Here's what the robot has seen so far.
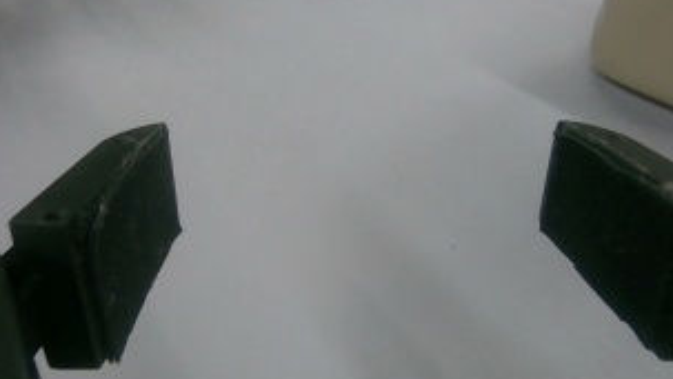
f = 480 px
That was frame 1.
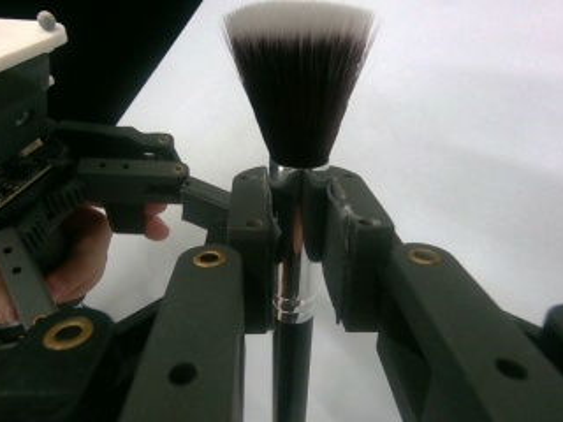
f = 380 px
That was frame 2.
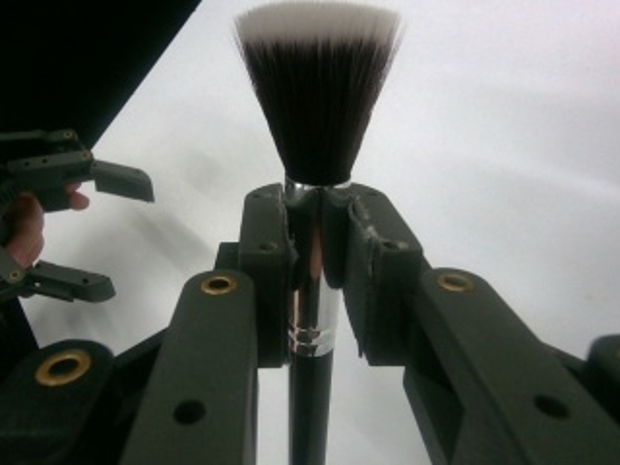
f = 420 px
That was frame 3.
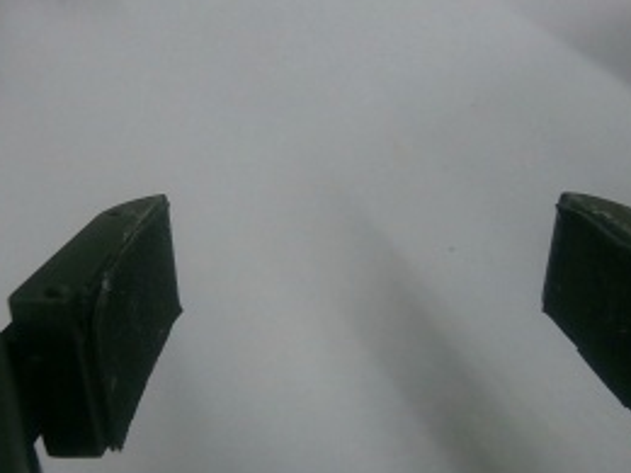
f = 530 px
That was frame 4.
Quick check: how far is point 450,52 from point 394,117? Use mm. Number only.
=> 39
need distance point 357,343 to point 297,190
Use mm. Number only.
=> 60
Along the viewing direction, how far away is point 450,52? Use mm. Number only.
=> 206
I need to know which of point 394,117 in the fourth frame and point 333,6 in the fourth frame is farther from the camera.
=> point 333,6 in the fourth frame
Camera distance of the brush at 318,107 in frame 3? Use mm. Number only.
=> 86
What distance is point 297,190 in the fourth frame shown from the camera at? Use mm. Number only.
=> 186
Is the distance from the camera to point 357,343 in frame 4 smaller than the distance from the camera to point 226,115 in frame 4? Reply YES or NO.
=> YES
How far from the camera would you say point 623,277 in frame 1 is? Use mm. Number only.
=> 86
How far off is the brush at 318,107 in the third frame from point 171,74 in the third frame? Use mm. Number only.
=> 434
